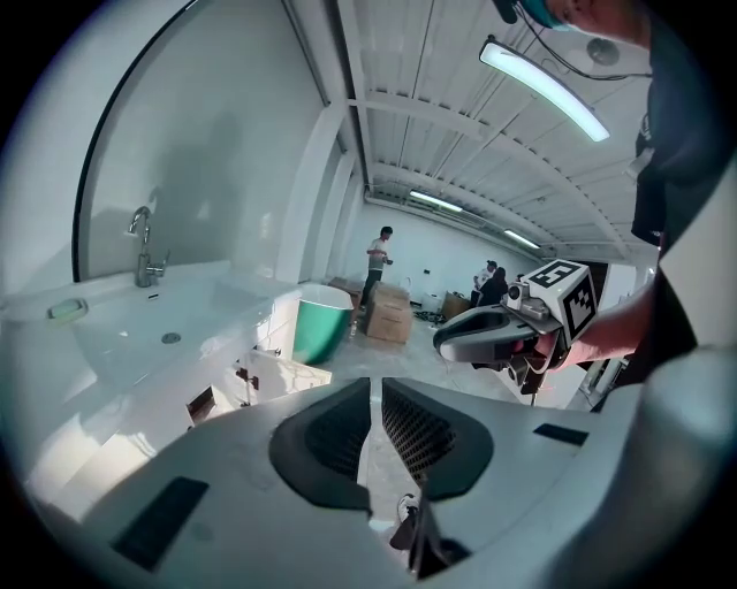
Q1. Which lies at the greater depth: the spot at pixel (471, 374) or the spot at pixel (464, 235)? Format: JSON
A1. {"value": "spot at pixel (464, 235)"}

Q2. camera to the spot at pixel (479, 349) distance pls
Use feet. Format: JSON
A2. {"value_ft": 0.5}

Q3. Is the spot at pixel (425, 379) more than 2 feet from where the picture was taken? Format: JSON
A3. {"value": true}

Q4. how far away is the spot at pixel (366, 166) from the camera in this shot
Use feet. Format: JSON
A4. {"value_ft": 9.1}

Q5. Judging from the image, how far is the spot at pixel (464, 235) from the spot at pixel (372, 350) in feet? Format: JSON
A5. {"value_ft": 13.5}

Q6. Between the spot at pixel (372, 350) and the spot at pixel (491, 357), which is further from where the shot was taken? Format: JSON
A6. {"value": "spot at pixel (372, 350)"}

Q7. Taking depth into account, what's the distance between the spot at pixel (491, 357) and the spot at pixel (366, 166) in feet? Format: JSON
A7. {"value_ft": 11.8}

